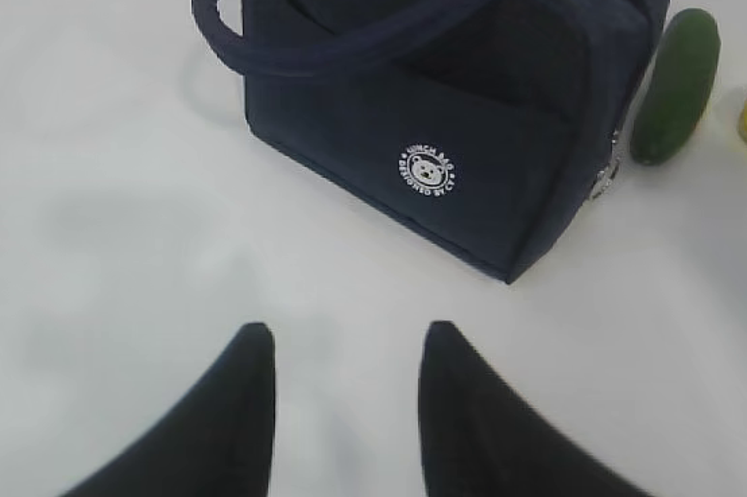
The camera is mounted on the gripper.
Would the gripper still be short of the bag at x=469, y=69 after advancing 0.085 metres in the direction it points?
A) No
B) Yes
B)
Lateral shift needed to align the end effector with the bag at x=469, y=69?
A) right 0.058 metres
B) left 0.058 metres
A)
